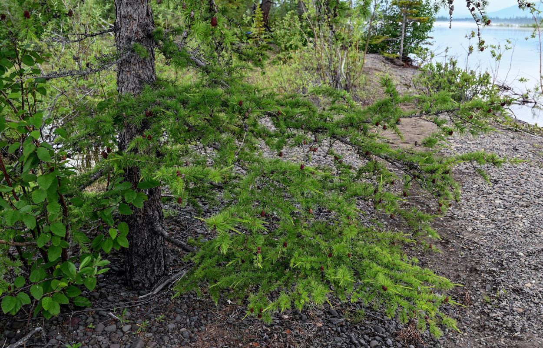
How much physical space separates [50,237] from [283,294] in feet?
4.52

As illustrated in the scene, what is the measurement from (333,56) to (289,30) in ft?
16.5

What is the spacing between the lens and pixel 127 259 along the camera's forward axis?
307cm

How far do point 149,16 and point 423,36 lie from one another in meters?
15.3

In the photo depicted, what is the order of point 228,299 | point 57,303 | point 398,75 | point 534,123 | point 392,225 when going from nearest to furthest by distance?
point 57,303 < point 228,299 < point 392,225 < point 534,123 < point 398,75

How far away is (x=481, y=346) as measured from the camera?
3.22 m

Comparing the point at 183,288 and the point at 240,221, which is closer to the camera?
the point at 240,221

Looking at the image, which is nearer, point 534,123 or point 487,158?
point 487,158

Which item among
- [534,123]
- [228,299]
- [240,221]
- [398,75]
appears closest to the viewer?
[240,221]

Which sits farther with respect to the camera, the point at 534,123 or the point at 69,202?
the point at 534,123

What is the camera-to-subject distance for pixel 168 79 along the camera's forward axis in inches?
116

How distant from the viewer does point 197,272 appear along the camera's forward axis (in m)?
2.46

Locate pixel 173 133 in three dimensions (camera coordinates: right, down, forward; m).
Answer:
(-0.57, -0.24, 2.17)

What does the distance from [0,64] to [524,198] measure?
6440mm

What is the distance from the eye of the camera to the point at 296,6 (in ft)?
60.5

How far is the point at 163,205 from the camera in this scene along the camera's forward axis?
4.66m

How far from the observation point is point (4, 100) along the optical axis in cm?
221

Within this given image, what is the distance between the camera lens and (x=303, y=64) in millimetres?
10227

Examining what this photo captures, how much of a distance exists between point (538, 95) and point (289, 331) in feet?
30.7

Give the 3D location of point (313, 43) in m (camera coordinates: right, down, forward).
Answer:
(1.02, -3.18, 9.09)

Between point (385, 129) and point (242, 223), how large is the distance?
1.09 metres

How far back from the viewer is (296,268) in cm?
246

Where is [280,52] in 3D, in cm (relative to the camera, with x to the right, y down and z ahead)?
(34, -457, 1401)
